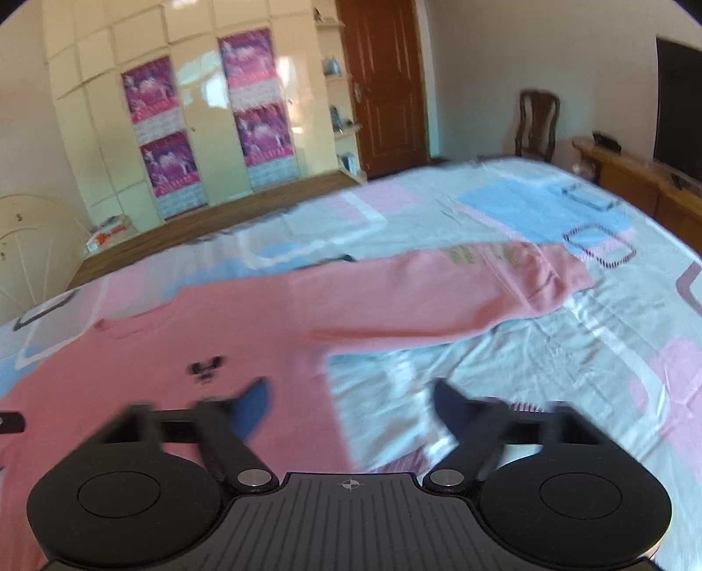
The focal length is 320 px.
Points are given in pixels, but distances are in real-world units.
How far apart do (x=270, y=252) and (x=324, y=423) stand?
34.0cm

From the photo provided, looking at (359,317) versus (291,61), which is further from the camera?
(291,61)

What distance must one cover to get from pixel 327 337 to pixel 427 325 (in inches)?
4.06

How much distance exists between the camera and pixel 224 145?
214.9 centimetres

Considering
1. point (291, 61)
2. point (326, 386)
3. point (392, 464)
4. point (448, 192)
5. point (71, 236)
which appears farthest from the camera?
point (291, 61)

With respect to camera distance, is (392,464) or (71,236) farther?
(71,236)

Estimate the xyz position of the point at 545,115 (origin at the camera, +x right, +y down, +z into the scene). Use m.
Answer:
(1.429, -1.350, 1.769)

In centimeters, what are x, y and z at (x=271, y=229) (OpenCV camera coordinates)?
(-14.6, -13.4, 59.3)

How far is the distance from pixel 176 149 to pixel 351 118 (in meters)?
1.662

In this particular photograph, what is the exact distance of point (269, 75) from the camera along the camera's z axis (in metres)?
1.969

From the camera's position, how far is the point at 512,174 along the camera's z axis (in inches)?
24.90

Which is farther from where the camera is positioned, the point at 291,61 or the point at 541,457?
the point at 291,61

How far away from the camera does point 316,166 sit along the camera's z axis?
8.327ft

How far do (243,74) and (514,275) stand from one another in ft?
8.036

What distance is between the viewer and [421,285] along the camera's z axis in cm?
37.8

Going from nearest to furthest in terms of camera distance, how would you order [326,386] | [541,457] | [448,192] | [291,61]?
[541,457] < [326,386] < [448,192] < [291,61]

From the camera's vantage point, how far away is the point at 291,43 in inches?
73.64

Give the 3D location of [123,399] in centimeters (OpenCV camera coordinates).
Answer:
(-26.1, 11.3, 29.9)

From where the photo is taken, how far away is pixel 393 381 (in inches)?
11.08

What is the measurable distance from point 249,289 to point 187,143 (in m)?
2.241

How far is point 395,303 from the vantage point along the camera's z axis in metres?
0.361

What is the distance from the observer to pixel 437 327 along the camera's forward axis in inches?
12.65

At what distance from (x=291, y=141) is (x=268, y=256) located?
7.220 ft
